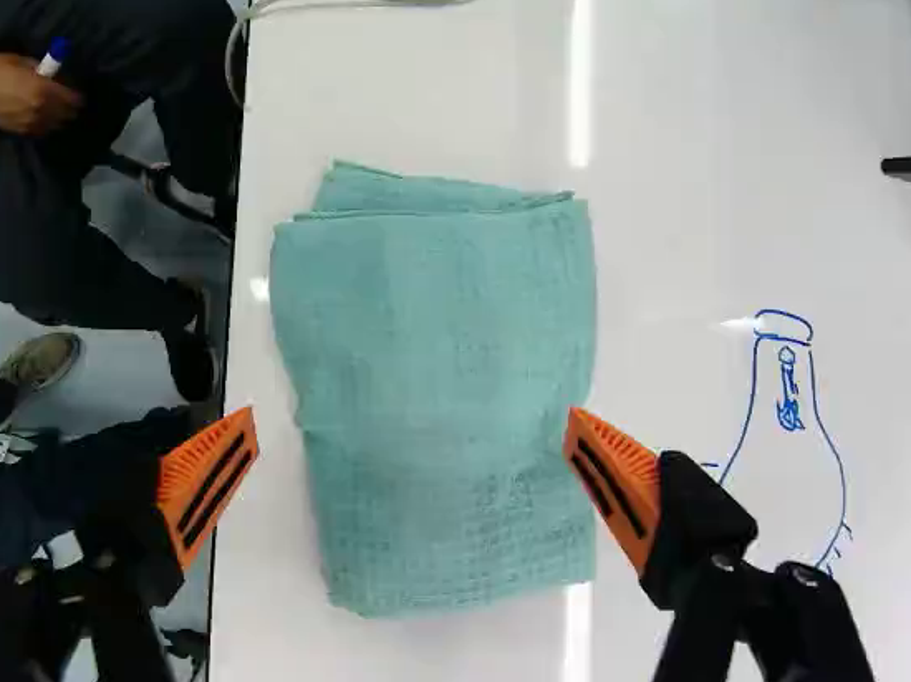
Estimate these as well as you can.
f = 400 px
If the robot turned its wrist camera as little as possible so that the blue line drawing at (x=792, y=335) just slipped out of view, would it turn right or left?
Left.
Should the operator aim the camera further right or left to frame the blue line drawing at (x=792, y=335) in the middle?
Right.
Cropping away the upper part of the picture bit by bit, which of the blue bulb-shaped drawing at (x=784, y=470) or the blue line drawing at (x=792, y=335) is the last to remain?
The blue bulb-shaped drawing.
